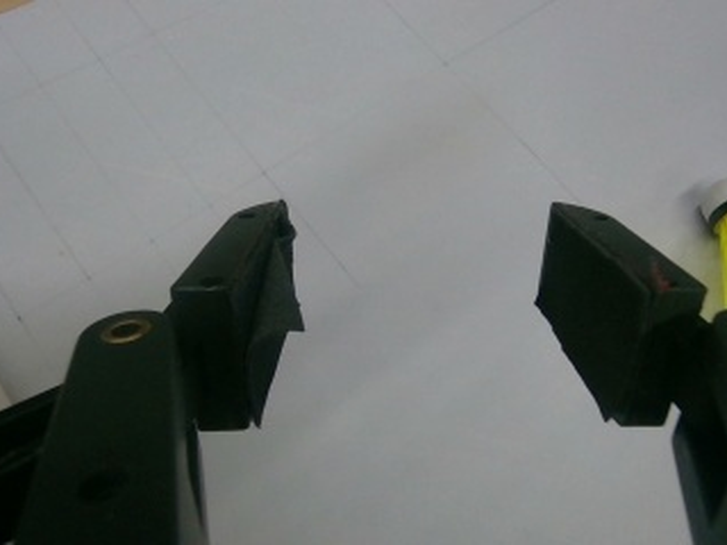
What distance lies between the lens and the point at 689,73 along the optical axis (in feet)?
0.94

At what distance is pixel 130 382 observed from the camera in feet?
0.22

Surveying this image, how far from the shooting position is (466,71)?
27.5cm

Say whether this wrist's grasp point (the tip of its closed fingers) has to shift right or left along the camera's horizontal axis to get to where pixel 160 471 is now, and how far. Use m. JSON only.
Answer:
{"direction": "left", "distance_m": 0.033}

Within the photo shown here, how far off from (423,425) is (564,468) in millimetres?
64

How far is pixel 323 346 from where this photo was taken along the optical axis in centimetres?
21.8

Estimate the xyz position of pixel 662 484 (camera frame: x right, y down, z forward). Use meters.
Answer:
(0.130, 0.093, 0.206)

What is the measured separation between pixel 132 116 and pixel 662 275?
0.817ft

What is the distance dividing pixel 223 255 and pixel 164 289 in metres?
0.15

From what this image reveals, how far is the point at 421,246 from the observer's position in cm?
23.7

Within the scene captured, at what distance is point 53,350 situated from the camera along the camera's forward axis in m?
0.21

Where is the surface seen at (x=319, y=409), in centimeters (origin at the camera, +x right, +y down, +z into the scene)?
(-1.8, 5.8, 20.8)

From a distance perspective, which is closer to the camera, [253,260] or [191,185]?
[253,260]

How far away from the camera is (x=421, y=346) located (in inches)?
8.68

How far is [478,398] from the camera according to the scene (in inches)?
8.42

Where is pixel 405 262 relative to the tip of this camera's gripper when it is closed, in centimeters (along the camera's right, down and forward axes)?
(0.9, 0.0, 12.6)

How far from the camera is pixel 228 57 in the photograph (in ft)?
0.87

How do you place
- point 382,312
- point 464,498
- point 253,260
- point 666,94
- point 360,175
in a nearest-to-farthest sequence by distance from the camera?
1. point 253,260
2. point 464,498
3. point 382,312
4. point 360,175
5. point 666,94

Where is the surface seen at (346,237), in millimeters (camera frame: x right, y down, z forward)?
(-8, -17, 236)

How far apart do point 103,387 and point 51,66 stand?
0.26 metres

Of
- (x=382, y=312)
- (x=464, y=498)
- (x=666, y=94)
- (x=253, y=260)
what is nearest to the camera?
(x=253, y=260)

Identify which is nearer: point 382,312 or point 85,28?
point 382,312

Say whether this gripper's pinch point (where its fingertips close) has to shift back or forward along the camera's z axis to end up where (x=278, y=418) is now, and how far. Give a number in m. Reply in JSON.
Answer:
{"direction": "forward", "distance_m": 0.099}

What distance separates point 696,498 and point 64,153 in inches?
10.65

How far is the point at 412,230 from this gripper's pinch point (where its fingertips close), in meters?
0.13

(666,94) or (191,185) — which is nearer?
(191,185)

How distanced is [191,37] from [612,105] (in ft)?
0.78
